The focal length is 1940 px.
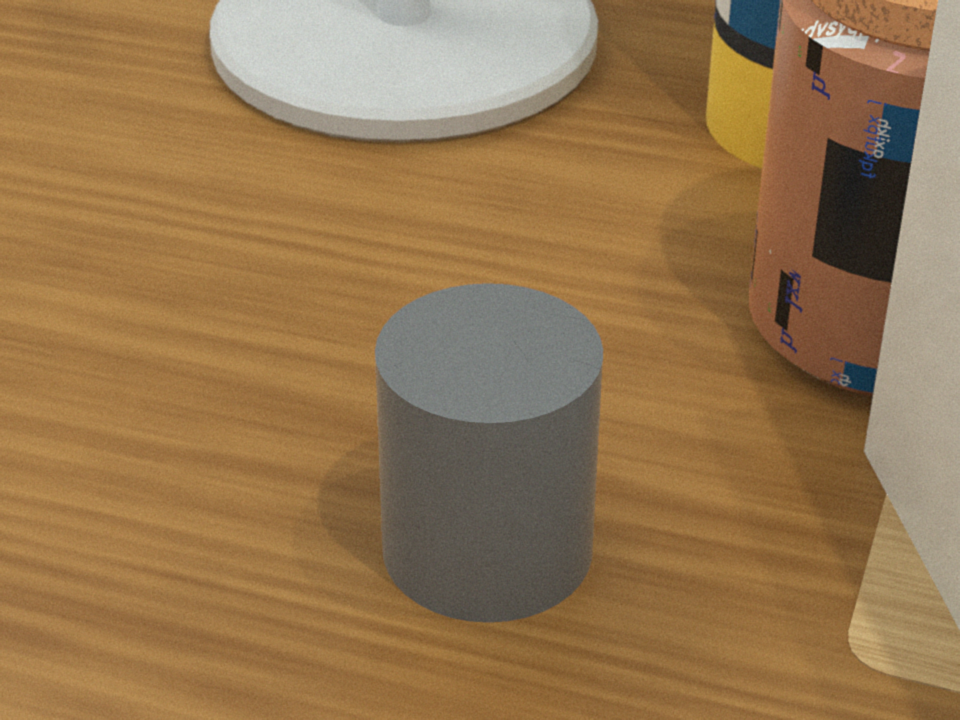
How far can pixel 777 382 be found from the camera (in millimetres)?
594

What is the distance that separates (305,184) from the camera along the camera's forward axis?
0.681 metres

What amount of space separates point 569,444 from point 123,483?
5.67 inches

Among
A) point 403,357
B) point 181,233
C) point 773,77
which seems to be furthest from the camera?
point 181,233

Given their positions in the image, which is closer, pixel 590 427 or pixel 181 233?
pixel 590 427

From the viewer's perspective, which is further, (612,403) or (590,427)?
(612,403)

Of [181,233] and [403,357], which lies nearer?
[403,357]

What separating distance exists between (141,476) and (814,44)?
226 mm

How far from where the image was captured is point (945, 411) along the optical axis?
502 mm

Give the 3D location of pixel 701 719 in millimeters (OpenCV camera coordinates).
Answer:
(56, 90, 486)

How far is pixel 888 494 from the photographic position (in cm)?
55.1

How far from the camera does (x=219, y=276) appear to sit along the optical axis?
2.089 ft

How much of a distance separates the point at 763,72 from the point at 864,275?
0.446ft

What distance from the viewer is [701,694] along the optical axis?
493 millimetres

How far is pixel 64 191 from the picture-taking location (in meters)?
0.677

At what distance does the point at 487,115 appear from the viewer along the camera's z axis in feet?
2.302

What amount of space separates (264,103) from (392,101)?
49 millimetres

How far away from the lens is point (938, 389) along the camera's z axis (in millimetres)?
505

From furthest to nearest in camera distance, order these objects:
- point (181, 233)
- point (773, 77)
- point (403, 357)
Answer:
1. point (181, 233)
2. point (773, 77)
3. point (403, 357)

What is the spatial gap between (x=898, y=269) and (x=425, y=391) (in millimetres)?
138

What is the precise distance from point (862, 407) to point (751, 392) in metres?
0.033

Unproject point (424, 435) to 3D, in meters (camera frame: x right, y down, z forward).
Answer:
(-0.014, 0.019, 0.479)

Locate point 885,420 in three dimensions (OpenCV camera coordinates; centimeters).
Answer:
(11.4, 1.7, 54.7)
